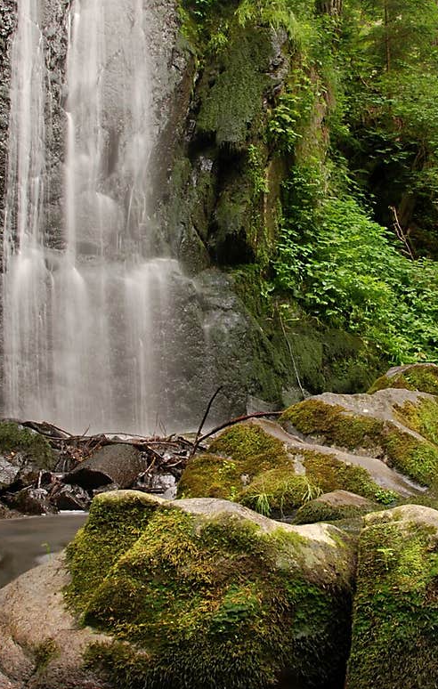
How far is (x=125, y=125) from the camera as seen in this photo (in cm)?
1069

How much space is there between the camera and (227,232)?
10.6 m

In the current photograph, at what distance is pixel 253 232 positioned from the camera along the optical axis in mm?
10746

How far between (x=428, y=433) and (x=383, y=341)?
4.23m

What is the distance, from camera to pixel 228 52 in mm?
11353

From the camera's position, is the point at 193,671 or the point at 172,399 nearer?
the point at 193,671

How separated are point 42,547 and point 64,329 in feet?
15.1

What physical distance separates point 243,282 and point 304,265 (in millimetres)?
1113

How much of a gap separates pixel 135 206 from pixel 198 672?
8113mm

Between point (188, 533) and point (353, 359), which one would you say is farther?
point (353, 359)

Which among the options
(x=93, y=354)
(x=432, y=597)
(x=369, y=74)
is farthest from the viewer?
(x=369, y=74)

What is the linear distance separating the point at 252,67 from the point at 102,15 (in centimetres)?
225

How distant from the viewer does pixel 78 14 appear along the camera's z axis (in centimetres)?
1083

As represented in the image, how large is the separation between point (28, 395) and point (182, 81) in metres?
5.19

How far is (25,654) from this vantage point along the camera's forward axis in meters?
3.10

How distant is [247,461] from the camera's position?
19.0 feet

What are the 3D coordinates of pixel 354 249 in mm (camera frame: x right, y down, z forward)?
(2051, -1432, 11560)

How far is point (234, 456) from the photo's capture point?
19.5 ft

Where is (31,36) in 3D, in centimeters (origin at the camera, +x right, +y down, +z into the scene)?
(-252, -416, 1039)

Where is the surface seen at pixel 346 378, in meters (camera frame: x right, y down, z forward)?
(1.74, 0.46, 10.47)

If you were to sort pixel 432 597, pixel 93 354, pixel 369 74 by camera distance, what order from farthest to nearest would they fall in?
pixel 369 74 → pixel 93 354 → pixel 432 597

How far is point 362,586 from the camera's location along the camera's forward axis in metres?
3.09

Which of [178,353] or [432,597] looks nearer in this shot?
[432,597]
